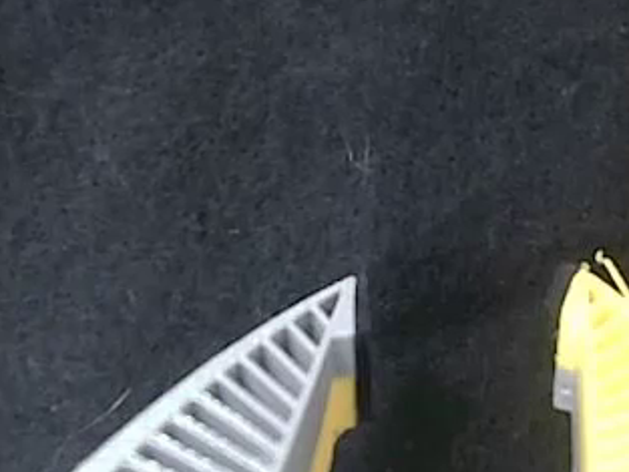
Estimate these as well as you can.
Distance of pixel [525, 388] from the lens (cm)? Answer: 13.4 centimeters
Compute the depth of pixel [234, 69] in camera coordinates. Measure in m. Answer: 0.140 meters
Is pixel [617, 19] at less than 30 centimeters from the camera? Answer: yes
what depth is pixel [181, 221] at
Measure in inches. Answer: 5.5 inches
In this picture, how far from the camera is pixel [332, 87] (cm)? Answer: 13.8 centimeters
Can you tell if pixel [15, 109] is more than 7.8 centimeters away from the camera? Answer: yes
